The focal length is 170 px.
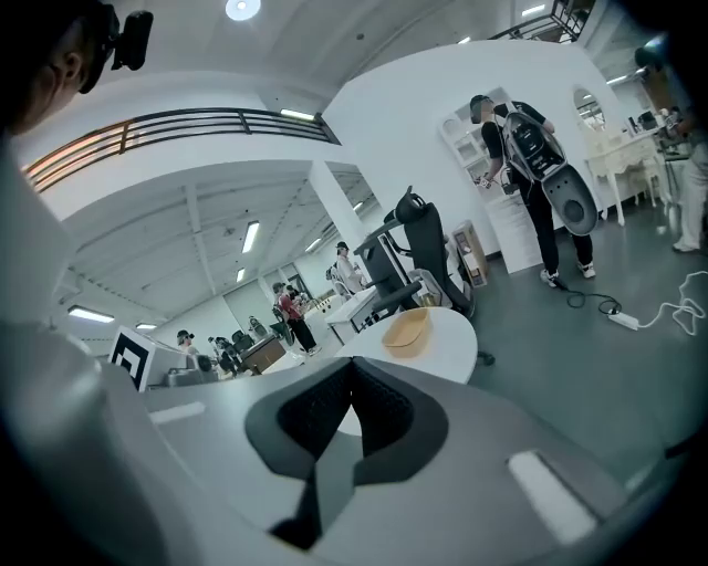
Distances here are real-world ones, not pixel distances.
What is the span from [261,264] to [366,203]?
12.913ft

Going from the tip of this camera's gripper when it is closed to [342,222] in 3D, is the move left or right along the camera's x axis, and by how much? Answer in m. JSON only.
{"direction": "left", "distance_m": 0.143}

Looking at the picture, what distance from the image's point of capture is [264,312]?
5.26 metres

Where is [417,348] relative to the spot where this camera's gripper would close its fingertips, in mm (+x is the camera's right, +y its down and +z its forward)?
(171, 131, 291)

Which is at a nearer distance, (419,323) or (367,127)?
(419,323)

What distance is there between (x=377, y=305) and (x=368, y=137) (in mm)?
2760

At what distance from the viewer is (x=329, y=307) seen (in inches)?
173.39

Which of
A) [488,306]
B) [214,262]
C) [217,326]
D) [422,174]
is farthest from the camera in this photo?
[217,326]

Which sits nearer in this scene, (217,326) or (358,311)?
(358,311)

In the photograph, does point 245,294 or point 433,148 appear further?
point 245,294

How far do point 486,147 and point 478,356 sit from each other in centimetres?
212.4

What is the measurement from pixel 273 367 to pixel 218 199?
88.11 inches

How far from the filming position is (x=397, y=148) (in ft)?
6.63

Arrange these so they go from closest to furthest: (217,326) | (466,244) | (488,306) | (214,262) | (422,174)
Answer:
1. (488,306)
2. (466,244)
3. (422,174)
4. (214,262)
5. (217,326)

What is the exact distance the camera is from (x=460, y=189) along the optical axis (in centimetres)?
179.3

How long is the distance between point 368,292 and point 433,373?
169.7 centimetres

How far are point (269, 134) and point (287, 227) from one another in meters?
2.51

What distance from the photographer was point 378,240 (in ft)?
4.46

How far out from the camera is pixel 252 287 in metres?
5.21

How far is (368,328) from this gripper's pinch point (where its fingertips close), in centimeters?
63.9

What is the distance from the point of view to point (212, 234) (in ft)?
7.83

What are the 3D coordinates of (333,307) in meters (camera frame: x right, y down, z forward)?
(-0.558, 0.815, 4.428)

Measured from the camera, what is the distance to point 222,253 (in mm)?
3230

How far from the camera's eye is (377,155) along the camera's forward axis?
7.373 feet

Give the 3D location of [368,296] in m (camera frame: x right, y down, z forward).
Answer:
(0.166, 0.218, 1.876)

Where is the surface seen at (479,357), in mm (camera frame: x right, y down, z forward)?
(825, 528, 889)

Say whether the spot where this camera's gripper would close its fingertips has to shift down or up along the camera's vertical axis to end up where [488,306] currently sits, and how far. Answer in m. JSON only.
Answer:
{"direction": "down", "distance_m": 0.209}
